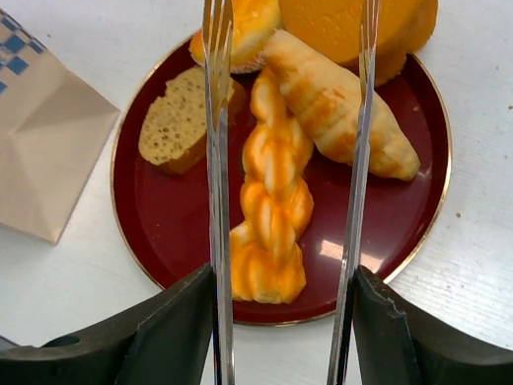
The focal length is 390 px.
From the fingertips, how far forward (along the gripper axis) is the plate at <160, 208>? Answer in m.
0.166 meters

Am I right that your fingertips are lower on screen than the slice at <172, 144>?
yes

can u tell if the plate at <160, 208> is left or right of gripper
left

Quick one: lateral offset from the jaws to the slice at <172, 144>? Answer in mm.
left: 112 millimeters

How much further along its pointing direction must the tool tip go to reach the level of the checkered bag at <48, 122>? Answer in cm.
20.5 centimeters

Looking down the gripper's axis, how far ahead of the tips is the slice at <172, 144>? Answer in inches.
8.0 inches

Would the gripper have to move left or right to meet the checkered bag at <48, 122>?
left

